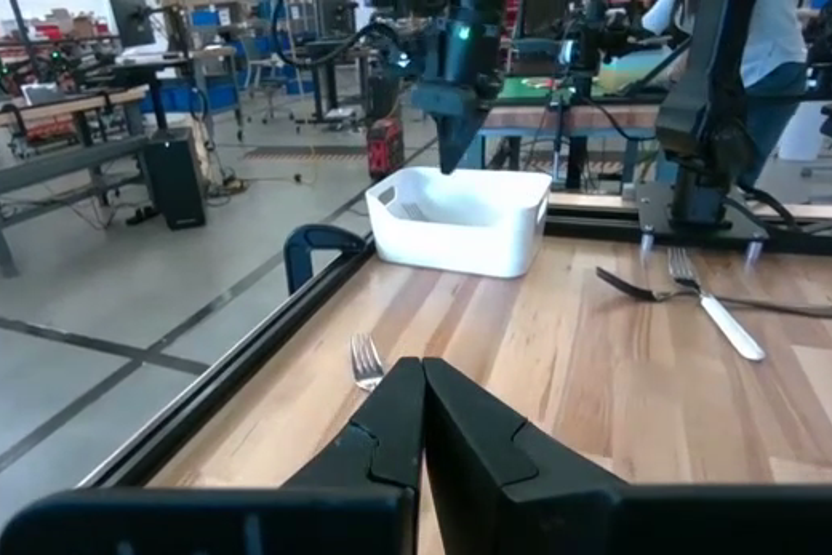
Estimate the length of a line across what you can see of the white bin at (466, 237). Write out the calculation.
Real size ~ 18.9 cm
Edges: (370, 217), (541, 226)
Size in pixels = sqrt((541 - 370)**2 + (226 - 217)**2) = 171 px
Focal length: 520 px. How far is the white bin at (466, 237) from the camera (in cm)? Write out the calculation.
Distance = focal length * real size / size in pixels = 520 * 18.9 / 171 = 57.5 cm
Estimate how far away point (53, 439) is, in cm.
173.6
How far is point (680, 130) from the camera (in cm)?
54.6
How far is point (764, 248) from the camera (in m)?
0.576
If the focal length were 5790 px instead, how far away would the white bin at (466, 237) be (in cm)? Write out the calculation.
Distance = focal length * real size / size in pixels = 5790 * 18.9 / 171 = 639.9 cm
